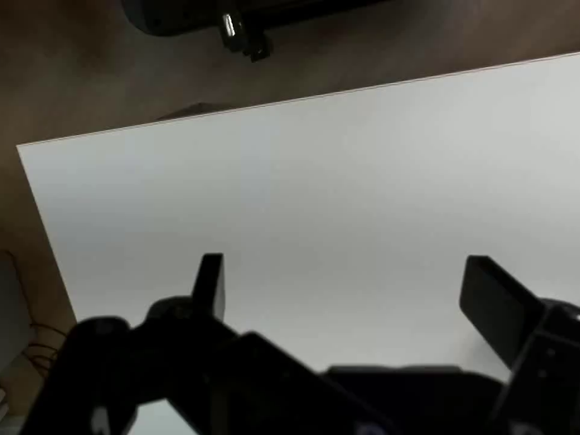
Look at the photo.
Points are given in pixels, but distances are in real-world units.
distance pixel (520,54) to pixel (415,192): 84 centimeters.
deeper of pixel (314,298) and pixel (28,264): Pixel (28,264).
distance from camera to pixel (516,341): 13 centimeters.
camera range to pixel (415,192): 51 centimeters.
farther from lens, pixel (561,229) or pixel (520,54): Pixel (520,54).
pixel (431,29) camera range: 111 centimeters.
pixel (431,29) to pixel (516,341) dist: 114 centimeters.
